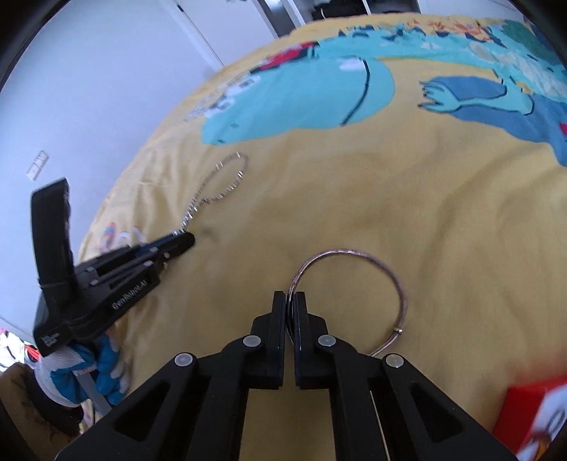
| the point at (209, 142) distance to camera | 28.4 cm |
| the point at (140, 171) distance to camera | 39.1 cm |
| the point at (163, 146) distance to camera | 39.5 cm |
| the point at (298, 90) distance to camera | 25.6 cm |
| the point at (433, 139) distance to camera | 13.4 cm |
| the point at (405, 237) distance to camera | 12.0 cm |
